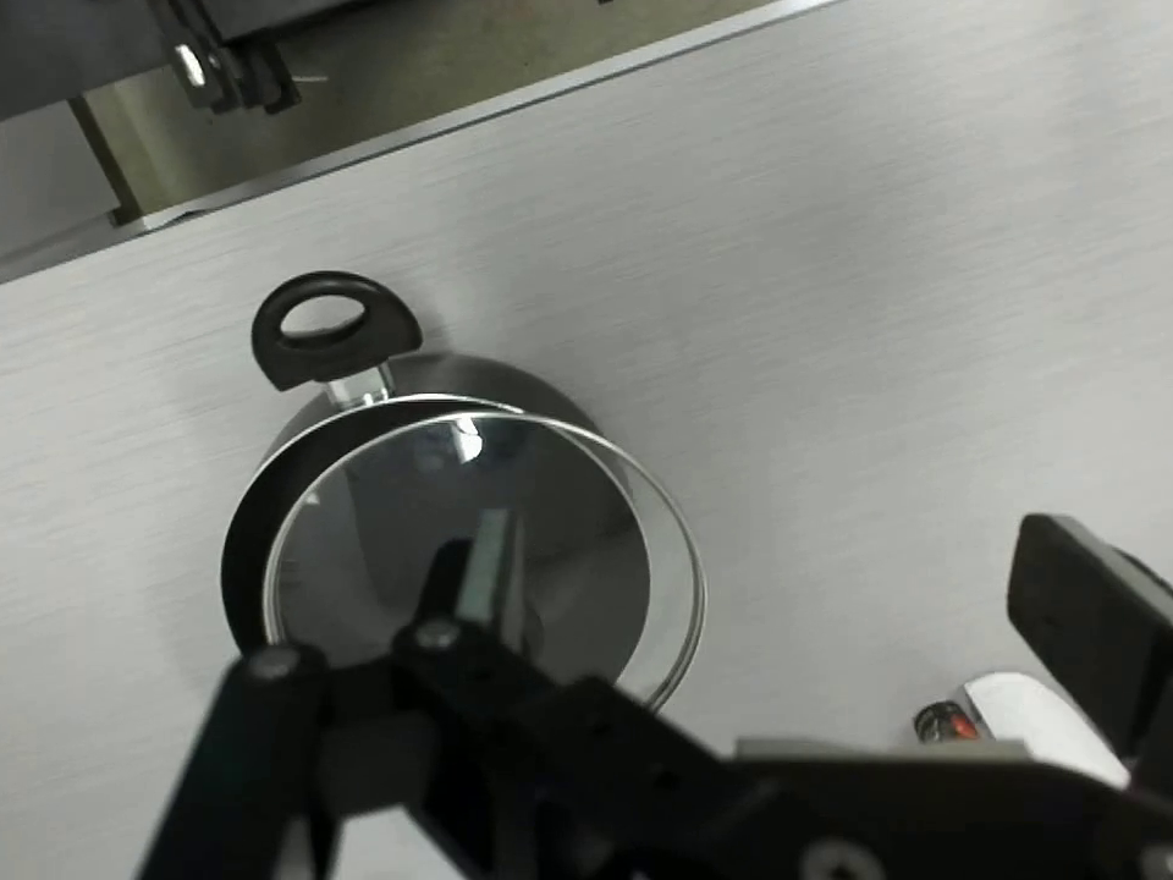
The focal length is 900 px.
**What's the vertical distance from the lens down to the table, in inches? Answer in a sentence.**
The lens's height over the table is 21 inches.

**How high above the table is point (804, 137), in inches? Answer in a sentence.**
Measured up from the table, point (804, 137) is at 0 inches.

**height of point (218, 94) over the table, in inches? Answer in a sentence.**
Measured up from the table, point (218, 94) is at 3 inches.

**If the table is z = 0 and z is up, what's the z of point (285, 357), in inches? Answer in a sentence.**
Relative to the table, the height of point (285, 357) is 4 inches.

